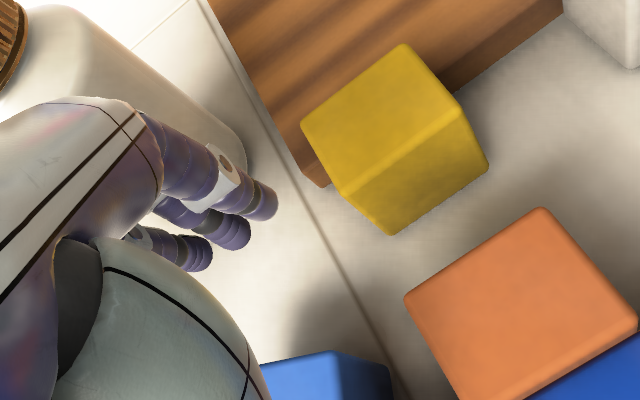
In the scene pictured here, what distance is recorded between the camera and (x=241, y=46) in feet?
0.925

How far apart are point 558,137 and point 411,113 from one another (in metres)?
0.066

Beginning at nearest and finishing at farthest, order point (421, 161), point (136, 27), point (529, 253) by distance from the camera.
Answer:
1. point (529, 253)
2. point (421, 161)
3. point (136, 27)

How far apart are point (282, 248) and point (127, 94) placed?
0.094m

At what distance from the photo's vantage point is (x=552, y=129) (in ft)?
0.697

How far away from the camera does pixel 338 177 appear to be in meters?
0.189

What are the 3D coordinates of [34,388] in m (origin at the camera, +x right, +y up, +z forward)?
(-0.034, -0.022, 0.065)

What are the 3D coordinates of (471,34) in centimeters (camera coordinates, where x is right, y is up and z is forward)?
(6.1, 6.7, 22.1)

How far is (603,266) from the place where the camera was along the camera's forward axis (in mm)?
187

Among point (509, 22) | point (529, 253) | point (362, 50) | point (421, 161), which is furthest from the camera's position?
point (362, 50)

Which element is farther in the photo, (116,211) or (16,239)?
(116,211)

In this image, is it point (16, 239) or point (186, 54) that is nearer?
point (16, 239)

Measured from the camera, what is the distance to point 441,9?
0.762ft

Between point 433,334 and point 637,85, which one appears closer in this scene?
point 433,334

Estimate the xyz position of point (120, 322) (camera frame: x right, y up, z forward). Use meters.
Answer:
(-0.028, -0.017, 0.077)

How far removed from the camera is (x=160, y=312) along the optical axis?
8.1 cm

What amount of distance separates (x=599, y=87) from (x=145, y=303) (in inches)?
7.66

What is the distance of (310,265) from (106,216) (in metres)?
0.152

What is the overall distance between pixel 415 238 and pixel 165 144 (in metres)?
0.119

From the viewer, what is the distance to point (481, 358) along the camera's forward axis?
0.483 ft

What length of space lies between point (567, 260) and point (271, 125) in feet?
0.560

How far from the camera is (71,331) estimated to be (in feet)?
0.245

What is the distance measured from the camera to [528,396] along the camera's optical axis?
0.489 ft
